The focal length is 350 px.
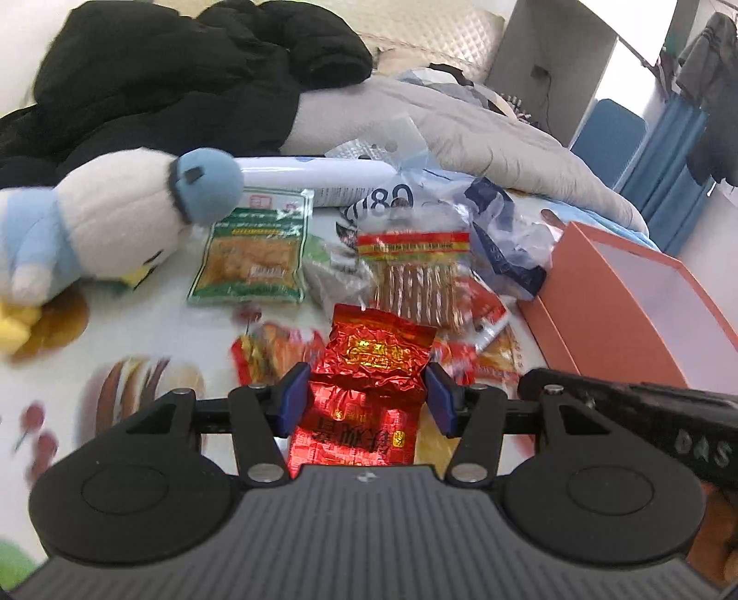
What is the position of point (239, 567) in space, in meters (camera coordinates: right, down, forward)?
(-0.019, 0.041, 0.036)

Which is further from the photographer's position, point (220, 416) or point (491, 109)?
point (491, 109)

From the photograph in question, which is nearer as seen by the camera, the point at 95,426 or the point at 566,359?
the point at 95,426

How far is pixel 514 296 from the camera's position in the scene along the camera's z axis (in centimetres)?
33.7

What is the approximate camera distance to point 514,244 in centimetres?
33.3

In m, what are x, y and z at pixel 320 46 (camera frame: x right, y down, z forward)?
(-0.078, -0.390, 0.448)

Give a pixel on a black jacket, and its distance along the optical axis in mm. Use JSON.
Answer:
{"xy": [175, 79], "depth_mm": 329}

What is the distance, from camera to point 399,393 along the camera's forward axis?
0.137 m

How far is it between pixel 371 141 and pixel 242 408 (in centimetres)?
45.1

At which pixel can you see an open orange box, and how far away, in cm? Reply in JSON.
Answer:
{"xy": [600, 323], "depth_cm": 25.2}

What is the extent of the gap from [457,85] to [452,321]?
1067mm

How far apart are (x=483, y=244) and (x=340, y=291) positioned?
0.478ft

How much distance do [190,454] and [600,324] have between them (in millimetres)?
306

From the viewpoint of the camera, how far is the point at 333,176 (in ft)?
1.173

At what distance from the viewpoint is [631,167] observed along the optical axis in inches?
67.20

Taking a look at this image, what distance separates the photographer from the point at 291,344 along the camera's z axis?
22.5cm

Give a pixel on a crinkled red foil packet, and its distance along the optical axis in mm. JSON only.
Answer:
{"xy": [378, 356], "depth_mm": 147}

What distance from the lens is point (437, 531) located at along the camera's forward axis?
0.045 metres

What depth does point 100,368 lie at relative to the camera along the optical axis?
18.8 centimetres

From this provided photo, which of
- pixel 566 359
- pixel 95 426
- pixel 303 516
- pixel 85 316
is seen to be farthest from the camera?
pixel 566 359

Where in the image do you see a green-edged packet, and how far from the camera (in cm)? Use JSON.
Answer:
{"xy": [254, 259], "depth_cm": 29.0}
